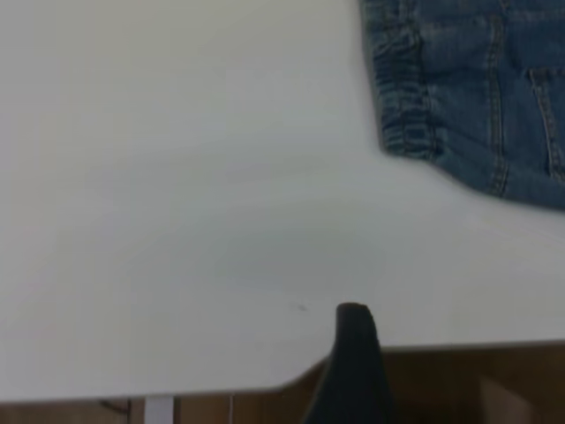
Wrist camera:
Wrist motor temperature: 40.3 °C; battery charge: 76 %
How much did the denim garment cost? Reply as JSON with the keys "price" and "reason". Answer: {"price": null, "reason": "I can't tell the price from the photo; no price is visible."}
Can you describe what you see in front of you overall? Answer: I see a mostly bare white surface with a piece of blue denim clothing lying in the upper right. A dark gripper finger reaches in from the bottom, and a brown area is visible beyond the near edge of the surface. The picture is somewhat blurry.
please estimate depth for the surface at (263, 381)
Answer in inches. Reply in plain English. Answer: The surface at (263, 381) sits about 14.4 inches away.
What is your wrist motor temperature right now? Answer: My wrist motor temperature is 40.3 °C.
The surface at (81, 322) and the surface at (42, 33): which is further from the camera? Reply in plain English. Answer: The surface at (42, 33) is more distant.
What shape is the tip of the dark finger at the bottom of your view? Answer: Narrow with a rounded end
